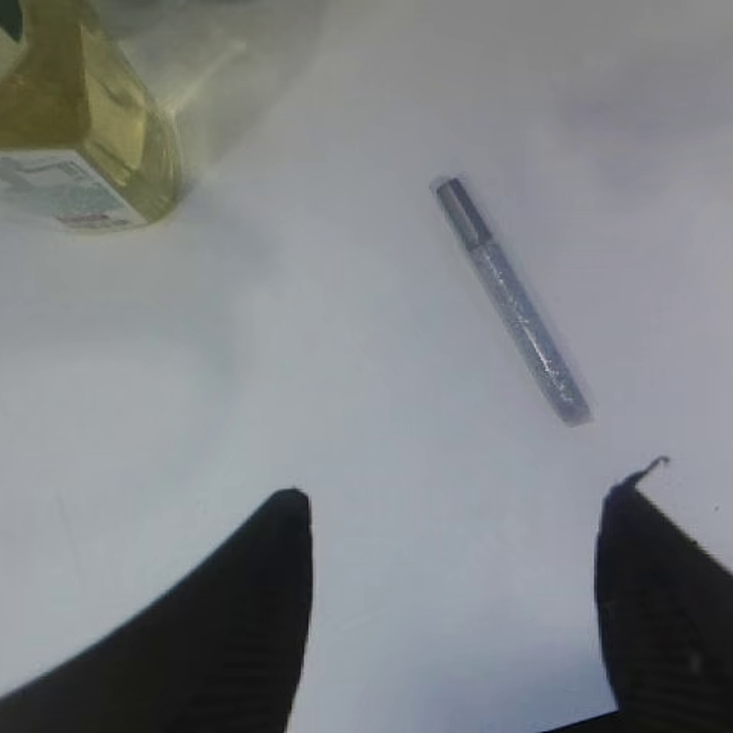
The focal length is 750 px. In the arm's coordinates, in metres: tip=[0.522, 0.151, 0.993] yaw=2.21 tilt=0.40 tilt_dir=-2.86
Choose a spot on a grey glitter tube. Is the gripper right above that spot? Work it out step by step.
Grey glitter tube: at (548, 367)
Going straight down, the gripper lands at: (376, 414)
Error right in the picture ≈ 0.080 m
Error up in the picture ≈ 0.023 m
Picture right, in the arm's axes = (cos(yaw), sin(yaw)) = (cos(2.21), sin(2.21)) = (-0.597, 0.803)
Picture up, in the arm's axes = (-sin(yaw), cos(yaw)) = (-0.803, -0.597)
Move = error right * picture right + error up * picture up = 0.080 * (-0.597, 0.803) + 0.023 * (-0.803, -0.597) = (-0.066, 0.051) m
Goal = tip + move = (0.522, 0.151) + (-0.066, 0.051) = (0.456, 0.202) m
Distance to move = sqrt((-0.066)^2 + 0.051^2) = 0.083 m
Lined up (within 0.02 m)? 0.083 >= 0.02, so no
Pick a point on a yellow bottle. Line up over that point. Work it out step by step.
Yellow bottle: at (60, 130)
Going straight down, the gripper lands at: (376, 414)
Error right in the picture ≈ -0.096 m
Error up in the picture ≈ 0.091 m
Picture right, in the arm's axes = (cos(yaw), sin(yaw)) = (cos(2.21), sin(2.21)) = (-0.597, 0.803)
Picture up, in the arm's axes = (-sin(yaw), cos(yaw)) = (-0.803, -0.597)
Move = error right * picture right + error up * picture up = -0.096 * (-0.597, 0.803) + 0.091 * (-0.803, -0.597) = (-0.016, -0.131) m
Goal = tip + move = (0.522, 0.151) + (-0.016, -0.131) = (0.506, 0.020) m
Distance to move = sqrt((-0.016)^2 + (-0.131)^2) = 0.132 m
Lined up before the move (within 0.02 m)? 0.132 >= 0.02, so no
